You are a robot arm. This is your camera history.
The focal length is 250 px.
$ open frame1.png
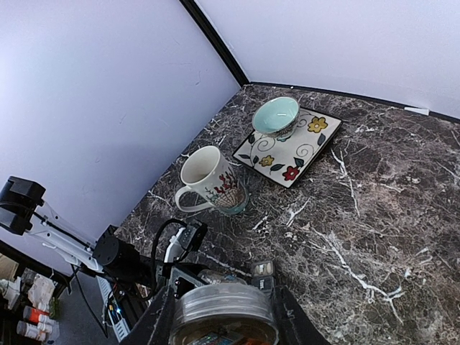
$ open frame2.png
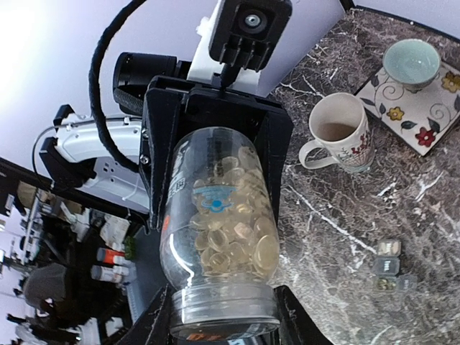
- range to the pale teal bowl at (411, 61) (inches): 13.9
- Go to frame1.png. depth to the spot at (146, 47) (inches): 26.7
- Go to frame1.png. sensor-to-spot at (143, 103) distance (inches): 28.9
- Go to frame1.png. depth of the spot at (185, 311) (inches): 3.4
